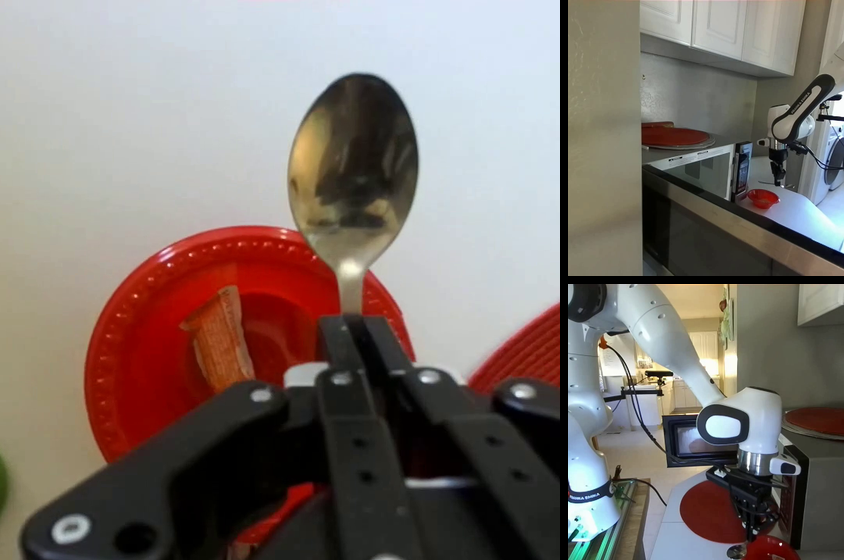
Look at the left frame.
How wide does the spoon at [353, 176] measure? Round it.
=> ~4 centimetres
Depth-wise, the red bowl at [149, 366] or the spoon at [353, 176]: which comes first?
=> the spoon
